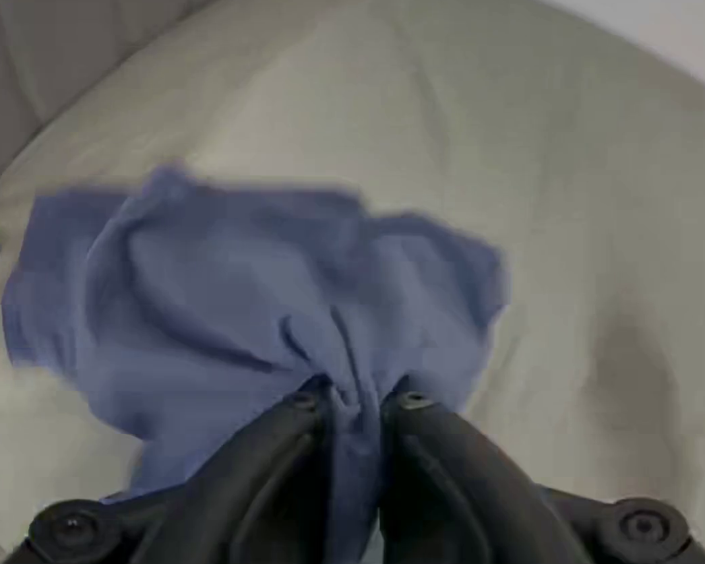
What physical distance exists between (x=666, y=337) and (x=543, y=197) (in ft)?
0.640

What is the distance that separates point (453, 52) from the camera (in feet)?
1.567

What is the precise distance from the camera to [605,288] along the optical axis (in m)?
0.313

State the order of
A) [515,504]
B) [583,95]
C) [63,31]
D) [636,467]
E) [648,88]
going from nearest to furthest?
[515,504] → [636,467] → [63,31] → [583,95] → [648,88]

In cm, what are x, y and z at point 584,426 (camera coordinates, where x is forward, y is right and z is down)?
(25.4, 17.8, 12.0)

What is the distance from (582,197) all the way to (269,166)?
0.332 meters

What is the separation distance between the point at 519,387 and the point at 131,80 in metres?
0.546

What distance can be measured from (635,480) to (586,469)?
0.055m

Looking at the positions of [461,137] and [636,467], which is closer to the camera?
[636,467]

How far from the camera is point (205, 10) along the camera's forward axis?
498 millimetres

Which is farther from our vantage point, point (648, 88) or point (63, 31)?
point (648, 88)

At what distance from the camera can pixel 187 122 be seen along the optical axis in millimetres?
359

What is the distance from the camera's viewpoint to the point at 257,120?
0.368 meters

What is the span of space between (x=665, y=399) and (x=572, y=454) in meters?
0.120

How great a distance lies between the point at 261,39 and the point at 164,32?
0.174m

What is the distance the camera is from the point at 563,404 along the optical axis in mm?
262

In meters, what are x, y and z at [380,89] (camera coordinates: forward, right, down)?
(0.410, 0.033, -0.224)

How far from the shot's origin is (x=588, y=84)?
0.496m

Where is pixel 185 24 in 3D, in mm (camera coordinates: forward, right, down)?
(470, -269, -393)

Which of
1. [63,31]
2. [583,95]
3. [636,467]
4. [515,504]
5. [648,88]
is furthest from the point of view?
[648,88]

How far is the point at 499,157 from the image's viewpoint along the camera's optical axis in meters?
0.377

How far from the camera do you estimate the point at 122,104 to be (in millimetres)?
370

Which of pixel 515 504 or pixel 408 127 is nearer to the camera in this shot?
pixel 515 504
